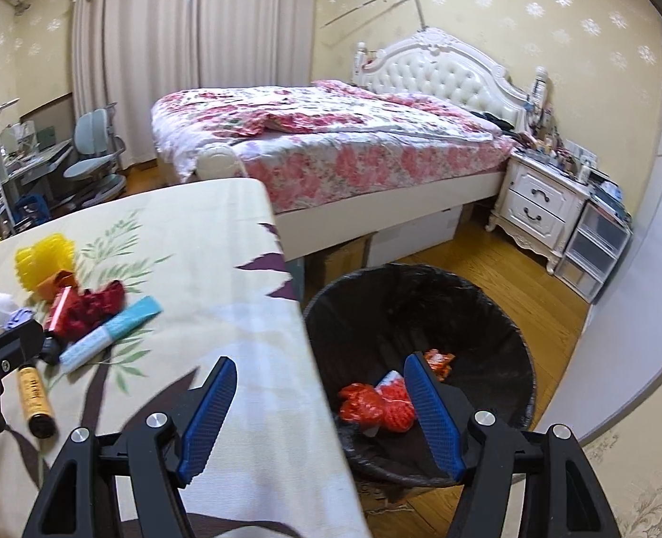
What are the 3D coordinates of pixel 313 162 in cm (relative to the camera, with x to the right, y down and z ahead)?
(-4.3, -28.1, 73.5)

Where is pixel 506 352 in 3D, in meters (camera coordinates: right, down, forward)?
(0.214, 0.098, 0.296)

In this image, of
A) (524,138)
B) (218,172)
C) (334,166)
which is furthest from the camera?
(524,138)

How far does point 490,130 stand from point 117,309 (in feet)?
5.562

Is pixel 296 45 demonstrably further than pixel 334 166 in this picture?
Yes

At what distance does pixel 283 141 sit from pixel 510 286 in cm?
124.5

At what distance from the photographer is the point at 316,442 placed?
0.143m

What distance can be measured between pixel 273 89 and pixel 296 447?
234.6 centimetres

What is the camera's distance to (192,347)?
0.177m

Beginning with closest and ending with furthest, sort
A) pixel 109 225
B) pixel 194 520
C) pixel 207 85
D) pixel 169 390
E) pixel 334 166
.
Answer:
pixel 194 520 < pixel 169 390 < pixel 109 225 < pixel 334 166 < pixel 207 85

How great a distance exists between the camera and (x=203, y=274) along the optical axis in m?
0.236

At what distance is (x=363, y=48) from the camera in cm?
232.8

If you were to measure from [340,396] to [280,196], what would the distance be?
1.801 feet

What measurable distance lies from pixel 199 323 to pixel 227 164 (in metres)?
0.467

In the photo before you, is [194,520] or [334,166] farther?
[334,166]

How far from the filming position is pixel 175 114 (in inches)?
41.83

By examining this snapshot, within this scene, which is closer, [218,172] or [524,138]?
[218,172]

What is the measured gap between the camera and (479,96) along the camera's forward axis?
1.649 metres

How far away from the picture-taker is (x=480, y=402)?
0.957 ft

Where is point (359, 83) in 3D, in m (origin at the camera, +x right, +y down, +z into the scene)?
(0.309, -1.895, 2.519)

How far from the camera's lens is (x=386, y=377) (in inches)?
14.52

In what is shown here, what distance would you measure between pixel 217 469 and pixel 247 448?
21 mm

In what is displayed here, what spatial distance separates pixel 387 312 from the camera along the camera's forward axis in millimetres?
385
